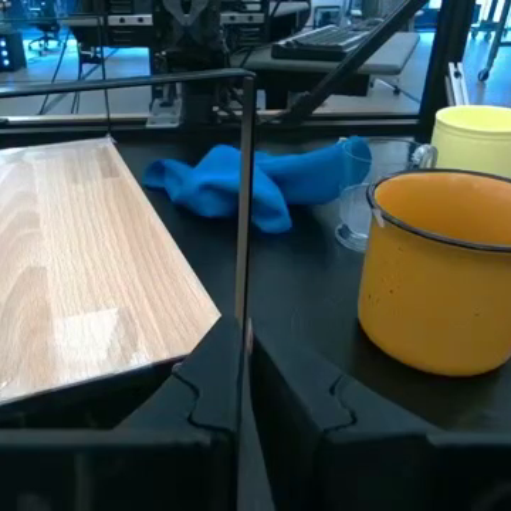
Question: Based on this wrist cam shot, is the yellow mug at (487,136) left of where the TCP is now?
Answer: no

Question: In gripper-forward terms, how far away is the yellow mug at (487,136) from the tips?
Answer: 0.329 m

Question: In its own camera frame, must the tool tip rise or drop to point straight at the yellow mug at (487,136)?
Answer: up

